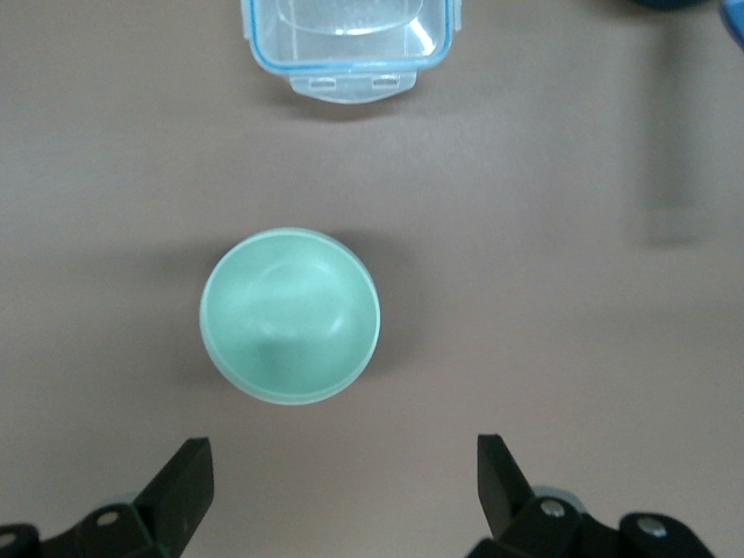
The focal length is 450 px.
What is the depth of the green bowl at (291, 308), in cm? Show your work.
True size: about 14.0 cm
Edge pixels: (290, 228), (290, 403)
Size in the image = 403 - 228 = 175 px
Depth = focal length * true size / size in the image = 450 * 14.0 / 175 = 36.0 cm
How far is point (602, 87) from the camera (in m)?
0.35
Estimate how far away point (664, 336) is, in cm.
38.4
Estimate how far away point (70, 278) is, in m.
0.36
